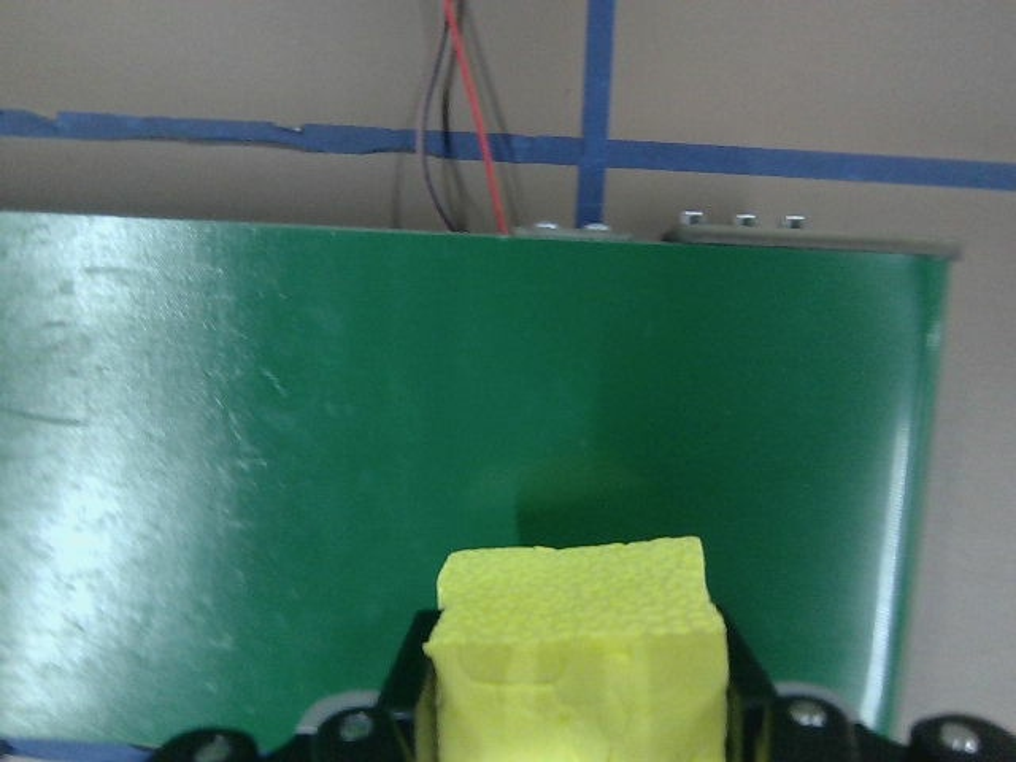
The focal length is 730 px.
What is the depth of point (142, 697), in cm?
20.5
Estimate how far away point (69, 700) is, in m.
0.207
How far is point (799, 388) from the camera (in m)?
0.201
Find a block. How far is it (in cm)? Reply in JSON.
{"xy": [583, 654], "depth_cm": 12.6}
